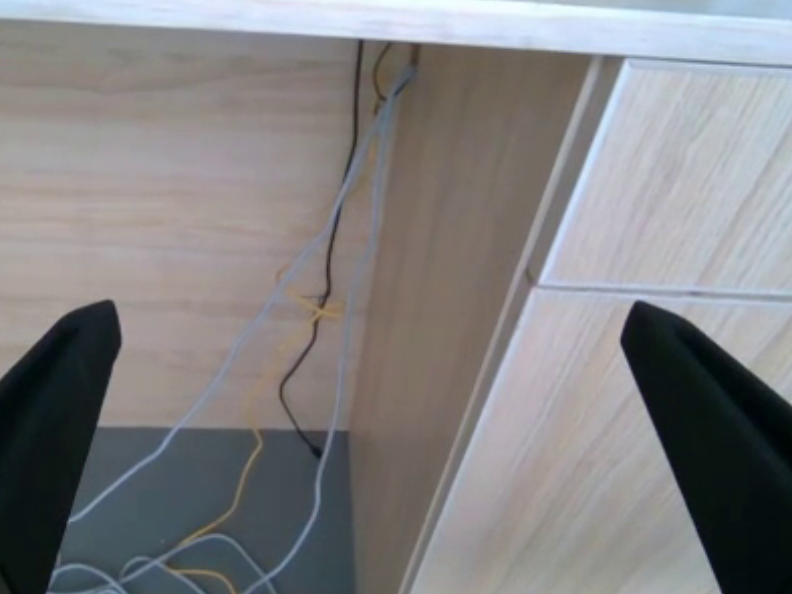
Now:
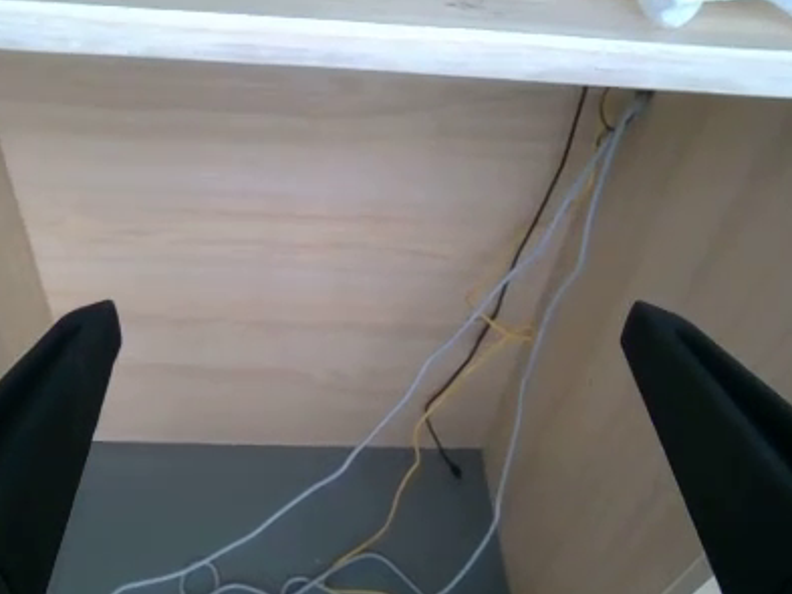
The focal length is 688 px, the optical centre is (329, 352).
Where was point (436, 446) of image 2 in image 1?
[291, 426]
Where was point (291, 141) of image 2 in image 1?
[77, 115]
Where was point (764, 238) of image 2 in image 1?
[445, 198]
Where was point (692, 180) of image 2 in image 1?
[422, 145]
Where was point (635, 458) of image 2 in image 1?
[397, 430]
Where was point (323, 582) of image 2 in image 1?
[164, 562]
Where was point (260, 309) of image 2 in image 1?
[90, 287]
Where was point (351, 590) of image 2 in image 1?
[189, 570]
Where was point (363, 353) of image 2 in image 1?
[204, 332]
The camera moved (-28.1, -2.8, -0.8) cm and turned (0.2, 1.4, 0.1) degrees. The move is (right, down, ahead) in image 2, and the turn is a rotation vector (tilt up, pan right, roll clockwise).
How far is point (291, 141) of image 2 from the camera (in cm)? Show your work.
Same point in image 1: (77, 115)
Lens distortion: small
Without the rotation = (77, 115) rotated by (-0.2, -1.4, -0.1) degrees = (58, 116)
Disparity in x = 58 - 291 = -233 px
Pixels from centre = 58 - 329 = -271 px
Depth = (focal length × move right - pixels from centre × move ahead) / disparity = (688 × (-28.1) - (-271) × (-0.8)) / (-233) = (-19332.8 - 216.8) / (-233) = -19549.6 / (-233) = 83.9 cm
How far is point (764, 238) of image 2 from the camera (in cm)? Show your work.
Same point in image 1: (445, 198)
Lens distortion: small
Without the rotation = (445, 198) rotated by (-0.2, -1.4, -0.1) degrees = (427, 201)
Disparity in x = 427 - 764 = -337 px
Pixels from centre = 427 - 329 = 98 px
Depth = (focal length × move right - pixels from centre × move ahead) / disparity = (688 × (-28.1) - 98 × (-0.8)) / (-337) = (-19332.8 - (-78.4)) / (-337) = -19254.4 / (-337) = 57.1 cm
